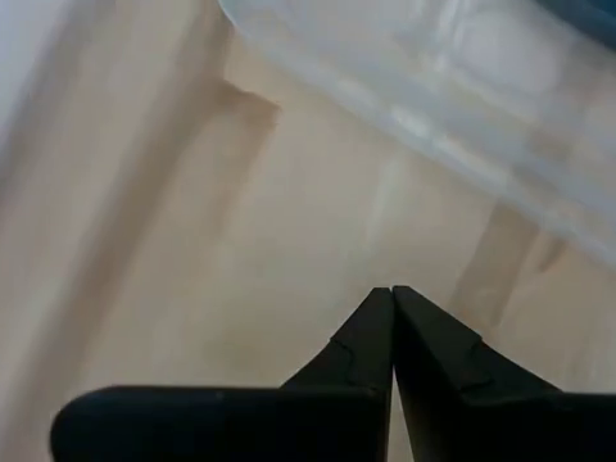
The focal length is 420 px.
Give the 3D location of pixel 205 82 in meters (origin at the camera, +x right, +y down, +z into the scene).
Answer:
(-0.035, -0.051, 0.146)

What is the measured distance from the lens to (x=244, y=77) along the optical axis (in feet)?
0.470

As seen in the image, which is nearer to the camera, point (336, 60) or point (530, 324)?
point (530, 324)

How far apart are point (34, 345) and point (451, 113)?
0.516 feet

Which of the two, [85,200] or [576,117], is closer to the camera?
[576,117]

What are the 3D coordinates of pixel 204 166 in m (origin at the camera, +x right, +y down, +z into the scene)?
(-0.034, -0.022, 0.142)

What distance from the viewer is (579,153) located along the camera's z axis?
4.76 inches

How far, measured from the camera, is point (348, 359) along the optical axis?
6.5cm

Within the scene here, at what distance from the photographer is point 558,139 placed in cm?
12.3

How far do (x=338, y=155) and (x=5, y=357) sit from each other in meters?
0.130

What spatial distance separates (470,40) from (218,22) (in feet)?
0.281

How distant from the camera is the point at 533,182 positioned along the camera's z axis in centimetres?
12.2

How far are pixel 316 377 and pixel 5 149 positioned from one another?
6.02 inches

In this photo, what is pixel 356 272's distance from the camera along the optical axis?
129 millimetres

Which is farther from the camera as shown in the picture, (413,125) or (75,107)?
(75,107)

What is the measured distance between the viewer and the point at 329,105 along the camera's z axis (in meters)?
0.137

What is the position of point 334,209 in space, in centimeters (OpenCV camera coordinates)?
(0.9, -0.7, 13.3)

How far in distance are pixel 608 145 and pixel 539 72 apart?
0.031m

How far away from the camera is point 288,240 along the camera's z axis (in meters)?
0.134

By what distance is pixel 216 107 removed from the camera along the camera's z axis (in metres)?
0.144

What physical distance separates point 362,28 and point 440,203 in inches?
2.53
